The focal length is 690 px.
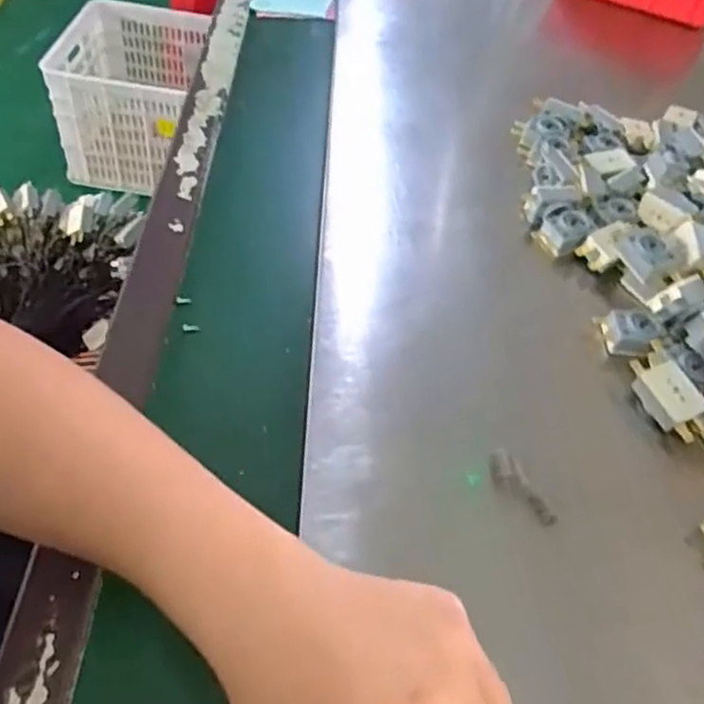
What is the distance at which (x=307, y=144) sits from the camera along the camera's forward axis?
2.064 ft

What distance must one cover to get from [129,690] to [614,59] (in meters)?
0.903

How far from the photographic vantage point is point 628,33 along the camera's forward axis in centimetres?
88.3

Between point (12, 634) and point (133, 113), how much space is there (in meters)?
1.508

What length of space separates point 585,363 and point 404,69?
58.9cm

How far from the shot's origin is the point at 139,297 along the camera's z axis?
49.1 centimetres

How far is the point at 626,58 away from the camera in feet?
2.931

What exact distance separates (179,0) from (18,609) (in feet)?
7.090

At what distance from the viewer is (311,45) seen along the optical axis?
77.3cm

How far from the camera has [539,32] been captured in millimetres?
932

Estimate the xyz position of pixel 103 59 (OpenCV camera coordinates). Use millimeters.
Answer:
(-667, -787, 1808)

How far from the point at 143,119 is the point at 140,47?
14.06 inches

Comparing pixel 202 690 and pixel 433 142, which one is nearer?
pixel 202 690

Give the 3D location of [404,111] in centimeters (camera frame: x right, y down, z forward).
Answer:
(7.5, -34.3, 97.5)

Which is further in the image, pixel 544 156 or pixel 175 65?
pixel 175 65

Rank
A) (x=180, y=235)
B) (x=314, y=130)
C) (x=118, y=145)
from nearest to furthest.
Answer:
(x=180, y=235), (x=314, y=130), (x=118, y=145)

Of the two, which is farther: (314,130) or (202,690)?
(314,130)

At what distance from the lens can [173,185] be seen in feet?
1.892

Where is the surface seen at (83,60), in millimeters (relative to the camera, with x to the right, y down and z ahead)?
(-683, -743, 1713)

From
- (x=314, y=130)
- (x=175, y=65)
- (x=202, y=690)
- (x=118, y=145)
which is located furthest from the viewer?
(x=175, y=65)

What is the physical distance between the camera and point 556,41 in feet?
3.021

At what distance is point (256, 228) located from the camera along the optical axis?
1.812 ft

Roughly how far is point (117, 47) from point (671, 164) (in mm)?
1683
